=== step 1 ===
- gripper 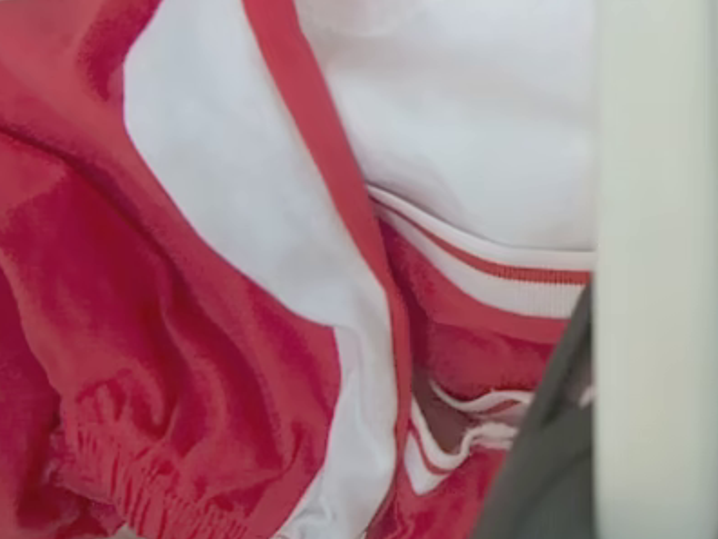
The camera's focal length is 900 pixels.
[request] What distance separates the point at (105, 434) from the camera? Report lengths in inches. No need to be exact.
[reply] 9
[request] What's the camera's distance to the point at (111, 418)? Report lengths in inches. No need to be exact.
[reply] 9
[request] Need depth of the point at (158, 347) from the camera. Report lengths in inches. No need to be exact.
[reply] 9
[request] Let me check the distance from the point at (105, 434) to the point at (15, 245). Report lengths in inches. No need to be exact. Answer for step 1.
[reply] 2
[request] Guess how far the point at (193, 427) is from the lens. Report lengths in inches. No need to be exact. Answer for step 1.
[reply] 9
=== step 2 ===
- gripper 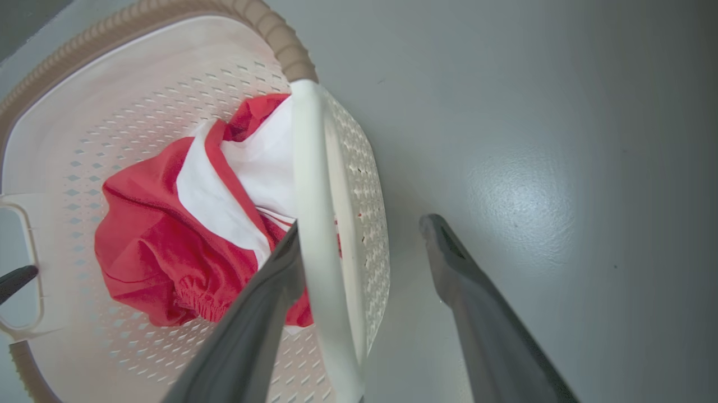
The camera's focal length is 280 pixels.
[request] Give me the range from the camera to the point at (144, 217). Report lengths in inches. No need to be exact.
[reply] 8
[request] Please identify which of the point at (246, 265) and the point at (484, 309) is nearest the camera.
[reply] point at (484, 309)
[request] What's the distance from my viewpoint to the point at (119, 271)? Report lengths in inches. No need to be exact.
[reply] 8
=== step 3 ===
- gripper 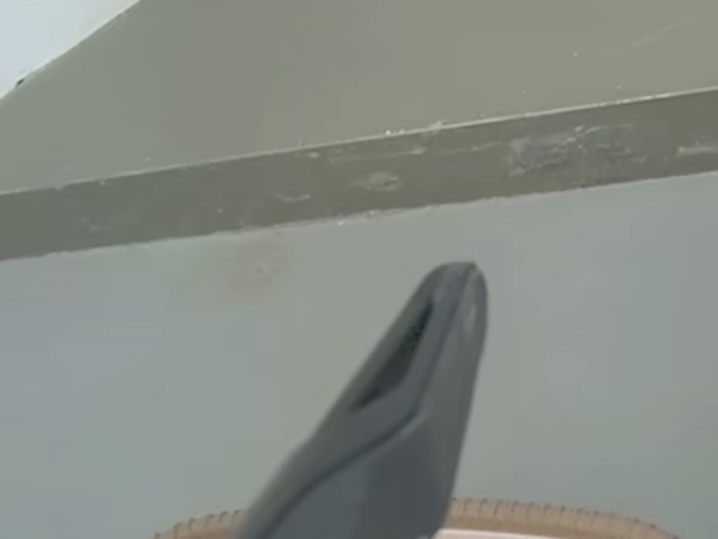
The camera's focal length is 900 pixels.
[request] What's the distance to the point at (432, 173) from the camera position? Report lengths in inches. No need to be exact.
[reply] 23
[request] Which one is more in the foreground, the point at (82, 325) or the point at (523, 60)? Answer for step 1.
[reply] point at (523, 60)
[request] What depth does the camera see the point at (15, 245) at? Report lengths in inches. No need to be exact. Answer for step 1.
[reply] 9
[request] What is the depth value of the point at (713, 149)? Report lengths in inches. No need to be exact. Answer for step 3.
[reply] 20
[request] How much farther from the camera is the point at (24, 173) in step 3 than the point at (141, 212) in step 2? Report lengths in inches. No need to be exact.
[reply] 21
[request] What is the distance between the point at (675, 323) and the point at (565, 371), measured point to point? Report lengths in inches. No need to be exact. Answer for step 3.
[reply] 3
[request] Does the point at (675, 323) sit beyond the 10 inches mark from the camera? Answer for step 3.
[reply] Yes
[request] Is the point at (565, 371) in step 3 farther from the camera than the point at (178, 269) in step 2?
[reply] Yes
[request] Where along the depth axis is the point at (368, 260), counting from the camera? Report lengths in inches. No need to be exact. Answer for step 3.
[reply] 25
